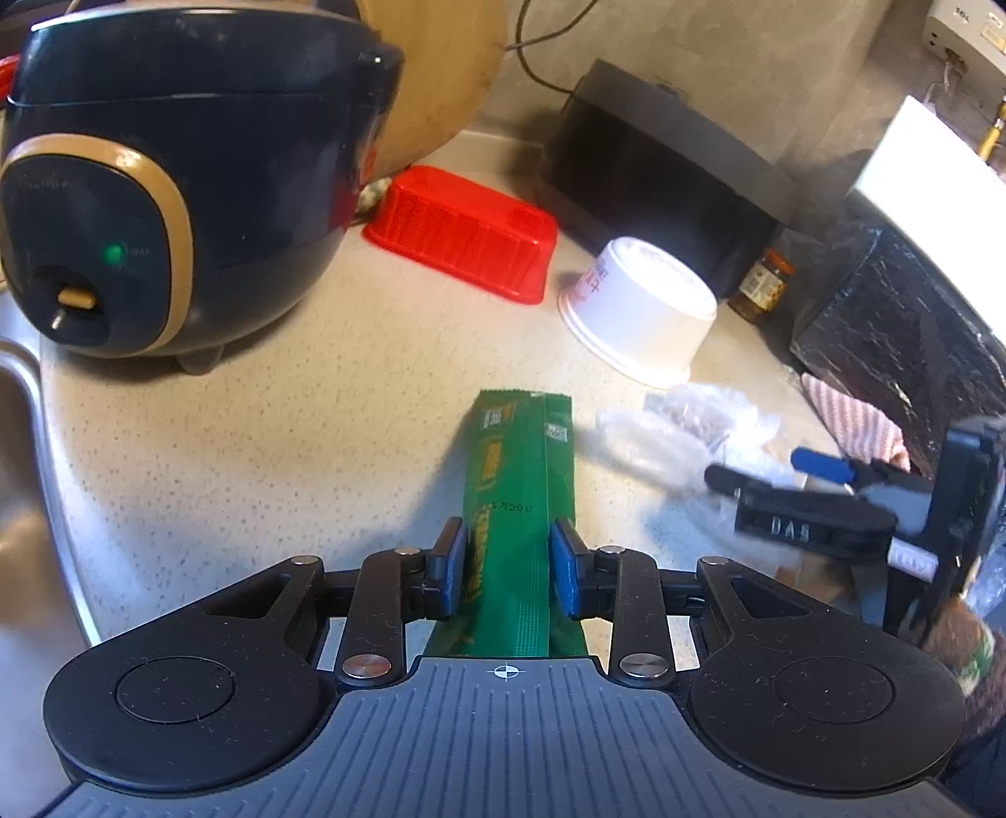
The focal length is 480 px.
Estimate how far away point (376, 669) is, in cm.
5.9
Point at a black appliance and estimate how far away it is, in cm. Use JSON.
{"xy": [630, 163], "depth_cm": 46.2}
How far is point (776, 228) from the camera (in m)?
0.47
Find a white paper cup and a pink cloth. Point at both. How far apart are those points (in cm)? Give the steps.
White paper cup: at (641, 311), depth ≈ 36.0 cm
Pink cloth: at (864, 433), depth ≈ 46.6 cm
Gap in the image plane ≈ 35.8 cm
Depth gap = 46.6 - 36.0 = 10.6 cm
Total distance = √(gap in the image plane² + depth gap²) = √(35.8² + 10.6²) = 37.3 cm
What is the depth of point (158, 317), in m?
0.15
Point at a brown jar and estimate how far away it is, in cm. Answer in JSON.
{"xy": [766, 279], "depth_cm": 60.2}
